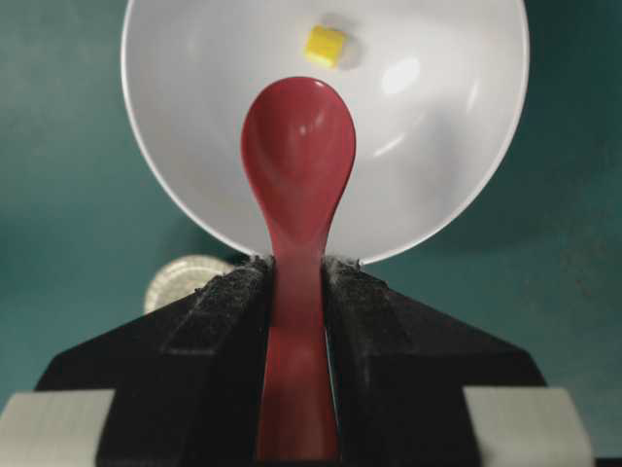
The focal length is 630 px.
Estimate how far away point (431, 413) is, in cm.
7.6
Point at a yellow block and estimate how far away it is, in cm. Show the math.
Location: (326, 46)
Edges: (307, 39), (343, 52)
Size in the image = √((343 − 307)² + (52 − 39)²) = 38 px
Real size ≈ 1.6 cm
Distance = focal length × real size ÷ size in the image = 630 × 1.6 ÷ 38 = 26.5 cm
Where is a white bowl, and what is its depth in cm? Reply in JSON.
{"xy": [186, 175], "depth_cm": 24.6}
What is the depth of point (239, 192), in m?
0.26
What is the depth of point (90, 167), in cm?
31.7
